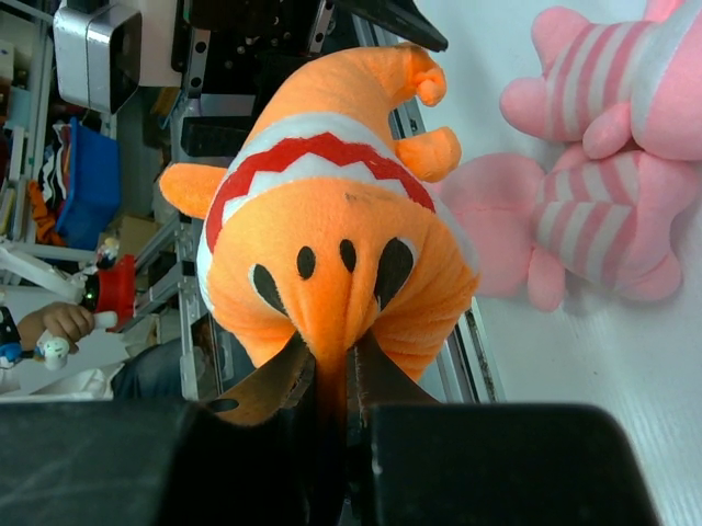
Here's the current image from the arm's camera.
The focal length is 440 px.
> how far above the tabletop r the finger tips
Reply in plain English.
I'd estimate 26.2 centimetres.
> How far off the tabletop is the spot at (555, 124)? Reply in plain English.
It's 5.3 centimetres up.
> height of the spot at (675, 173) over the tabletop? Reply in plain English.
It's 4.7 centimetres up.
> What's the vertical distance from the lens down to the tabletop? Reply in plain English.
It's 36.3 centimetres up.
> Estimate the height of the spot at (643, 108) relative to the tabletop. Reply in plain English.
It's 7.5 centimetres up.
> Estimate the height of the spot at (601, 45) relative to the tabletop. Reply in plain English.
It's 6.0 centimetres up.
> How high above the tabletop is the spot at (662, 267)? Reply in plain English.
Its height is 3.5 centimetres.
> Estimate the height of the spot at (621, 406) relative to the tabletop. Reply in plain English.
It's 0.0 centimetres up.
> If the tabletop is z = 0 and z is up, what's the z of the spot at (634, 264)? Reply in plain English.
It's 5.6 centimetres up.
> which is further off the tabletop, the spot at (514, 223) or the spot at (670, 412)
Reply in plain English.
It's the spot at (514, 223).
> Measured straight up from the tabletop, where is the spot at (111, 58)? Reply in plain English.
Its height is 31.8 centimetres.
